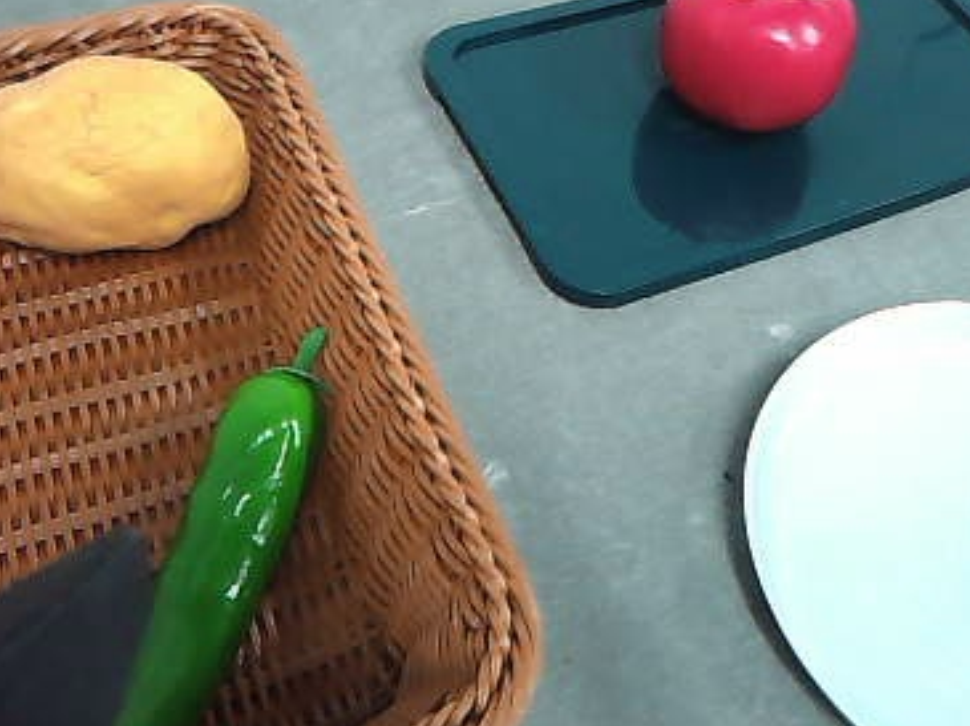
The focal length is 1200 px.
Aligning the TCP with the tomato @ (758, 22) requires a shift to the right.
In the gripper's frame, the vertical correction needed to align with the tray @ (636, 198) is 76 millimeters down.
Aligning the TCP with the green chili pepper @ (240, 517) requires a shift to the left.
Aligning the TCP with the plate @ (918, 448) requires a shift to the right.
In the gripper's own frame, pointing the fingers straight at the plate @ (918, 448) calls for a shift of 112 millimeters to the right and 139 millimeters down.
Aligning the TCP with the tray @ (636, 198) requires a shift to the right.
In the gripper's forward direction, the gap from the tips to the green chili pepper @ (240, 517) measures 192 millimeters.
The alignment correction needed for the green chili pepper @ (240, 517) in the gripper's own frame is 103 millimeters to the left and 117 millimeters down.
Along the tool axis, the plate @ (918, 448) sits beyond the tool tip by 272 millimeters.
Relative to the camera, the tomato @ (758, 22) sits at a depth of 478 millimeters.
